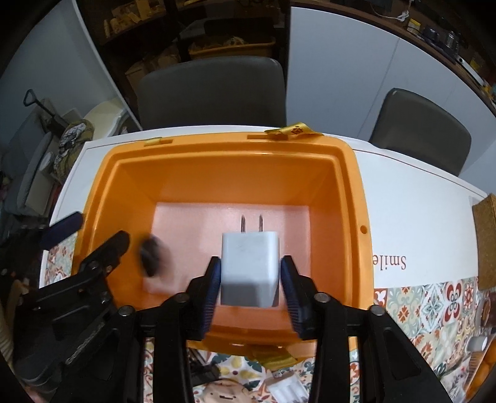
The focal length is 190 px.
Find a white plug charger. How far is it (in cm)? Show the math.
Pixel: (250, 255)
Edges: (221, 260), (278, 261)
Apparent size = sqrt((278 - 221)**2 + (261 - 260)**2) = 57 px
True size ~ 3.3 cm
Depth = focal length * true size / apparent size = 190 * 3.3 / 57 = 11.0 cm
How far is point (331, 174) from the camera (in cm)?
18.3
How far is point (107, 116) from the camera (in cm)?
88.4
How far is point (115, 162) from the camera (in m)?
0.20
